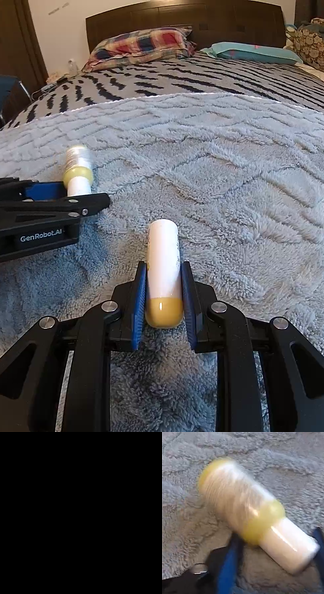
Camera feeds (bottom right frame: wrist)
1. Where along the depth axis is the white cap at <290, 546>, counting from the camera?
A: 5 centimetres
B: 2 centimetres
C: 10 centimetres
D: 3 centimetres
C
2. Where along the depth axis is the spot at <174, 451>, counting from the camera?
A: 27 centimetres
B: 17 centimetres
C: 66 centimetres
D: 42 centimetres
B
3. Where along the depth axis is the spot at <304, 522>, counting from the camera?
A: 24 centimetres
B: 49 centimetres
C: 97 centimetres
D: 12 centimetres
D
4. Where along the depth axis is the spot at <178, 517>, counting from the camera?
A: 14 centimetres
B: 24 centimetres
A
